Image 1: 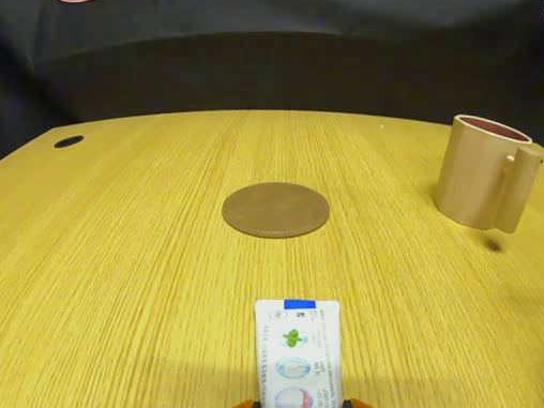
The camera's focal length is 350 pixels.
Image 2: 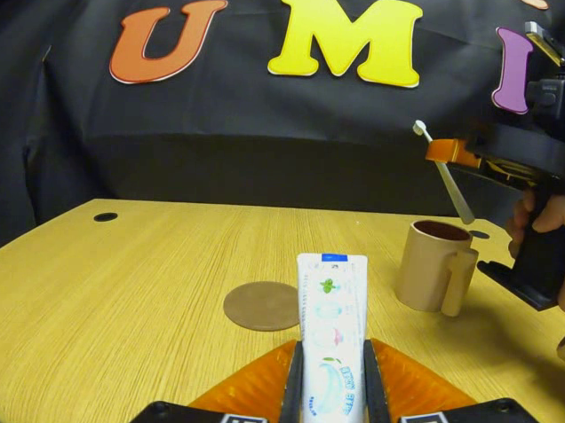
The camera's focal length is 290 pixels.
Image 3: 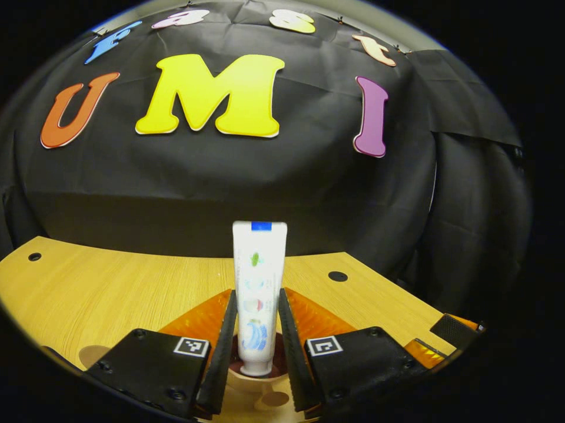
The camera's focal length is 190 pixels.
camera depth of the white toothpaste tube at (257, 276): 11.8 centimeters
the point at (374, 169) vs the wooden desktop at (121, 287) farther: The point at (374, 169)
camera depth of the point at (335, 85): 43.3 centimeters
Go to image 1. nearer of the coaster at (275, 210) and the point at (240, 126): The coaster at (275, 210)
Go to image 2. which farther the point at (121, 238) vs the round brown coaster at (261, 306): The point at (121, 238)
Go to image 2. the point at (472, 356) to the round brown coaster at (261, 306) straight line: 21.5 centimeters
